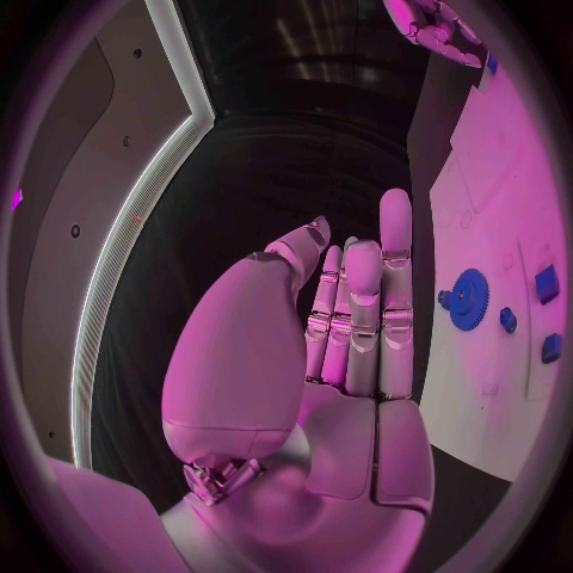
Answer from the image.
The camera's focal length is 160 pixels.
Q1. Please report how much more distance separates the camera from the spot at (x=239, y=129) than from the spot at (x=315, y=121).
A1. Approx. 15.1 cm.

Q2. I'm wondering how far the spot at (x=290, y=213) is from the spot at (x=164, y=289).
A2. Approx. 71.7 cm.

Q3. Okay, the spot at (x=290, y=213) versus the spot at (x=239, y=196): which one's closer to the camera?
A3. The spot at (x=290, y=213).

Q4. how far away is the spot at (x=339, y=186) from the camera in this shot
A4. Approx. 62.6 cm.

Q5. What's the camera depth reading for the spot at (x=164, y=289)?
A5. Approx. 71.3 cm.

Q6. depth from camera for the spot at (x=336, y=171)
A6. Approx. 65.6 cm.

